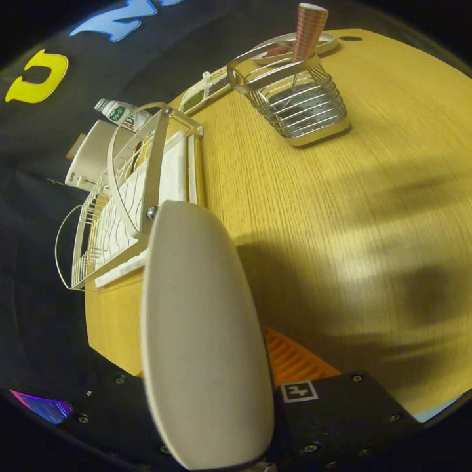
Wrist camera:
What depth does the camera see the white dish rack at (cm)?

About 19.6 cm

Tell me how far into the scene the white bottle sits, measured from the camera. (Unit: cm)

About 30.8 cm

